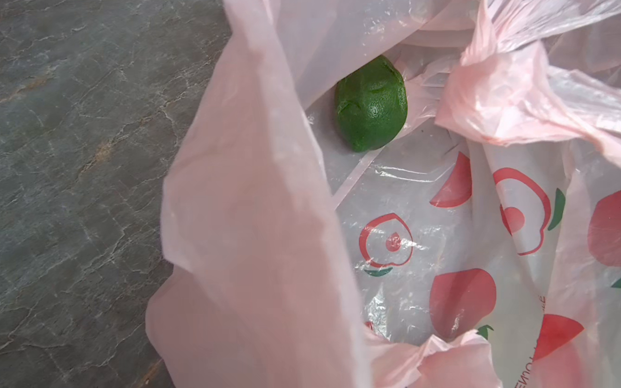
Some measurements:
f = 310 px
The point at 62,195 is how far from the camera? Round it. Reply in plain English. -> The range from the camera to the point at 62,195 is 11 inches.
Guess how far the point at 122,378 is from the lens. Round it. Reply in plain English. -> The distance from the camera to the point at 122,378 is 9 inches.
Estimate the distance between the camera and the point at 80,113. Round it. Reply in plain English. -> From the lens, the point at 80,113 is about 12 inches away.
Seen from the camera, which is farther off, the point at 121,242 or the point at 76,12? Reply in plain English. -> Of the point at 121,242 and the point at 76,12, the more remote from the camera is the point at 76,12.
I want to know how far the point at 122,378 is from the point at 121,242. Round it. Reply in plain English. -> A straight line from the point at 122,378 to the point at 121,242 would be 4 inches long.
